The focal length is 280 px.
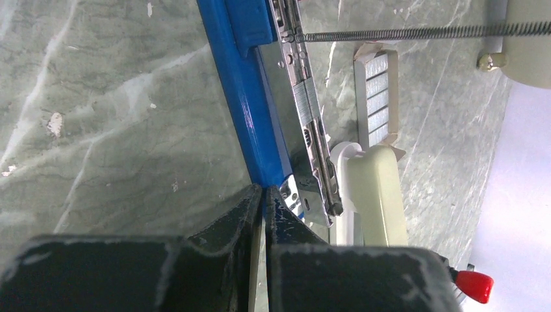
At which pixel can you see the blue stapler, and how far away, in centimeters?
(242, 97), 12.9 centimeters

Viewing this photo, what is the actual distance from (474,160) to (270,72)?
0.497 metres

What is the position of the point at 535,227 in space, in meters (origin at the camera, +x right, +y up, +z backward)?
(0.547, -0.147, -0.584)

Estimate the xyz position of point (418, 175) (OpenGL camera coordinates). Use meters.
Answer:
(0.163, -0.020, -0.316)

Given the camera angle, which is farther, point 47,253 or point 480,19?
point 480,19

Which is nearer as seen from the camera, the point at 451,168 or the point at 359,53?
the point at 359,53

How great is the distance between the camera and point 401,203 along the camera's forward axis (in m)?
0.184

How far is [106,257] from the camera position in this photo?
0.107 ft

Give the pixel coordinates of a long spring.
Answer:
[422,30]

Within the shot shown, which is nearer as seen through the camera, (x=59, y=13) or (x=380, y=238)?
(x=59, y=13)

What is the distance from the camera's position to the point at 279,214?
101 mm

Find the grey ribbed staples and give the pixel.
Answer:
(377,97)

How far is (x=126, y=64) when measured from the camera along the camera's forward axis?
10.2 centimetres

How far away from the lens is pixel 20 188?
3.48 inches

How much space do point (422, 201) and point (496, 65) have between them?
0.214m

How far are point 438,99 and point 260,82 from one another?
10.52 inches

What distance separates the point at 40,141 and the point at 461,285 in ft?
1.489

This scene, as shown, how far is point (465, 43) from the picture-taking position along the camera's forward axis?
1.115ft

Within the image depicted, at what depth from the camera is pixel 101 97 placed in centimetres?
9.9

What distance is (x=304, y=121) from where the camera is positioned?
13.4 cm
